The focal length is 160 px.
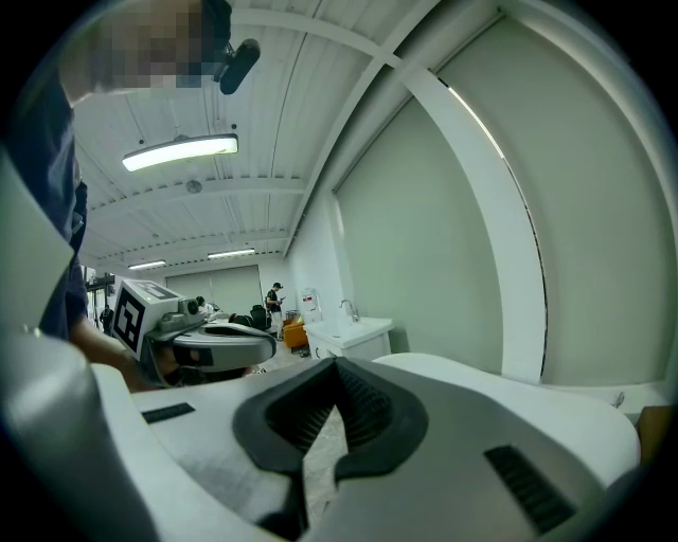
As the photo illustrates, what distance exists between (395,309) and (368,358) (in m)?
0.50

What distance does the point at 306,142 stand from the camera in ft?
5.04

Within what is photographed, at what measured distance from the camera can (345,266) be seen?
2010 mm

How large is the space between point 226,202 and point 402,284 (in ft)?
9.33

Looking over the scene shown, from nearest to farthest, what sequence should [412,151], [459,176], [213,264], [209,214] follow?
[459,176] < [412,151] < [209,214] < [213,264]

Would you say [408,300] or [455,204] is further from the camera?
[408,300]

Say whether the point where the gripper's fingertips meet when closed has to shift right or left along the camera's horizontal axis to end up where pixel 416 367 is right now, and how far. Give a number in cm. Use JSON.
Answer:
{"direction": "right", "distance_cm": 47.9}

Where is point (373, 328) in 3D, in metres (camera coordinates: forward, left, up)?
(1.210, -0.262, -0.421)

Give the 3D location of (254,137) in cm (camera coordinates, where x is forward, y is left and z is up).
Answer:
(127.3, 91.0, 147.9)

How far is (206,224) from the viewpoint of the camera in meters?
2.59

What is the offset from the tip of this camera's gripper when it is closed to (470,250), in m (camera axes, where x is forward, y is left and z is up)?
(0.668, -0.767, 0.198)

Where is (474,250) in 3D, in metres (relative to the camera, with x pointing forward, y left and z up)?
(0.757, -0.769, 0.143)

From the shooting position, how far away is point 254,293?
4356 millimetres

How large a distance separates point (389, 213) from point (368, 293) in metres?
0.87

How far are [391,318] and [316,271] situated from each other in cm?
165.7

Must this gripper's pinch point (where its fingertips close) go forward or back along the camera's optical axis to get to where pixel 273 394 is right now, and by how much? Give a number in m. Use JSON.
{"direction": "back", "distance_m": 0.049}

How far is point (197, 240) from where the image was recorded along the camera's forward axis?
2945 mm

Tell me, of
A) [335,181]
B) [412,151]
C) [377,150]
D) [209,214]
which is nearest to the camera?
[412,151]

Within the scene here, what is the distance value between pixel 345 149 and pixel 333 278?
1.57m

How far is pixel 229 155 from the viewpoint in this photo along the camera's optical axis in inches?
53.95

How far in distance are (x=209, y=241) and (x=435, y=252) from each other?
428.7 centimetres

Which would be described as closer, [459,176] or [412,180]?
[459,176]

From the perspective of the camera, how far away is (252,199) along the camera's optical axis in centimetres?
234.3

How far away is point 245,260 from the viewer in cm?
409.1

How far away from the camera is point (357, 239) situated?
70.91 inches

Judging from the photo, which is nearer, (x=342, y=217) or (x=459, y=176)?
(x=459, y=176)

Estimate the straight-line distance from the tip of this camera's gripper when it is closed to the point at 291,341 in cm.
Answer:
340.7
